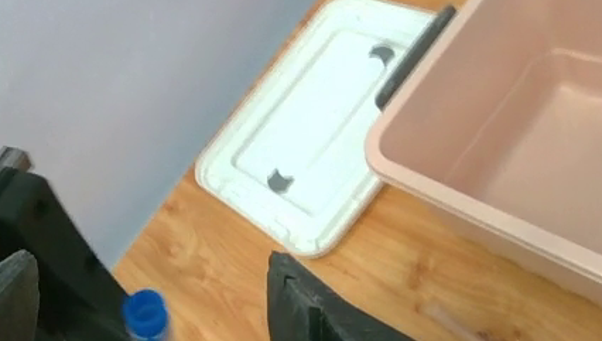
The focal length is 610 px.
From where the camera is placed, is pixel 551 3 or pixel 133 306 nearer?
pixel 133 306

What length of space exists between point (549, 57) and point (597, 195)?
0.409 feet

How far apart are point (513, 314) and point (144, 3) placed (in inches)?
19.29

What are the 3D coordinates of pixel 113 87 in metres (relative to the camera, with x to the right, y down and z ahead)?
(-0.221, -0.099, 0.693)

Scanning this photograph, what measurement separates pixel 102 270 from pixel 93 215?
0.55 m

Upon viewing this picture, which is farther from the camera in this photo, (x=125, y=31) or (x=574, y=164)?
(x=125, y=31)

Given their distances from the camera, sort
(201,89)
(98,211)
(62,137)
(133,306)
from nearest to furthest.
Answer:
(133,306) → (62,137) → (98,211) → (201,89)

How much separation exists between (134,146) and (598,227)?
49.4cm

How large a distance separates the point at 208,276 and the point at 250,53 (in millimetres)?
326

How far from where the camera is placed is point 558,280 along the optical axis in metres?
0.49

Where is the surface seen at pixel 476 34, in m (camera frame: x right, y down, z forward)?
(0.131, -0.104, 0.507)

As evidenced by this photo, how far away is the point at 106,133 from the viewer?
709 mm

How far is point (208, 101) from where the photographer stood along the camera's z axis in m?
0.80

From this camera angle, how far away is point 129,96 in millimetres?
713

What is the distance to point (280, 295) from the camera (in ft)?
0.41

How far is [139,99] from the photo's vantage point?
72.4cm

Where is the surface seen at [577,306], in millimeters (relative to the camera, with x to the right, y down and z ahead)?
(201, 102, 498)

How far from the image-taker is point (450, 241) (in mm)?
565

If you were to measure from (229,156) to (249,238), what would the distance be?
11.5 centimetres

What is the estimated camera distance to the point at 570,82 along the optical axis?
587mm

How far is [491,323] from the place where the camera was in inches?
20.29

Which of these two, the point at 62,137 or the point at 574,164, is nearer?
the point at 574,164

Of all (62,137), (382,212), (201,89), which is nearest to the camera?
(382,212)
